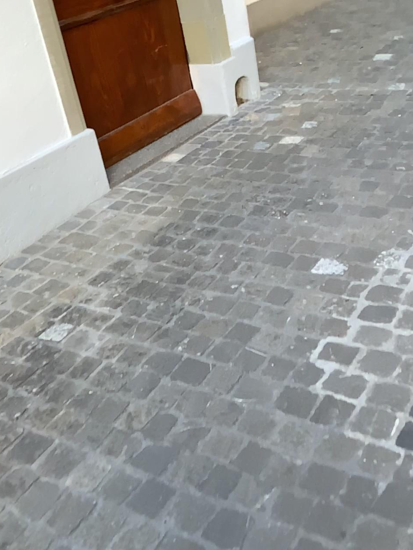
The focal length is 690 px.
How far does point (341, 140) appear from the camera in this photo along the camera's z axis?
3339 mm

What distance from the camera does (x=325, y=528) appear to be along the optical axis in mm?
1468

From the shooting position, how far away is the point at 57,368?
7.04ft

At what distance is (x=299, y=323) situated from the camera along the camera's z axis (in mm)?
2118

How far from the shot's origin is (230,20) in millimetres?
3877

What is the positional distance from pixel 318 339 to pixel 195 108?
233 centimetres

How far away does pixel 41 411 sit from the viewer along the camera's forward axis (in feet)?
6.49

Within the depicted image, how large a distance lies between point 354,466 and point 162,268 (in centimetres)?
119

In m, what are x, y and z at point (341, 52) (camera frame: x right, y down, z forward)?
(0.93, -1.53, 4.71)

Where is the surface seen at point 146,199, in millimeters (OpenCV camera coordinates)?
(-273, -342, 3123)

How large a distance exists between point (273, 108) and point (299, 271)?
1.84 meters

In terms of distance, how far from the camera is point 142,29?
3591 mm

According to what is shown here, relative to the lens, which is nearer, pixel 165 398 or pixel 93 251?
pixel 165 398

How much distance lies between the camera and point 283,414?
5.87 feet

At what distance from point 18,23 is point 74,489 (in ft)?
6.17

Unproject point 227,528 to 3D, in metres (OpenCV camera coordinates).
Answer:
(0.05, 0.55, 1.52)

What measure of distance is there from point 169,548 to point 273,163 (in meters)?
2.10

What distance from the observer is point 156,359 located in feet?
6.88

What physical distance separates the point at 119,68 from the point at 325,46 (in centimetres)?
203
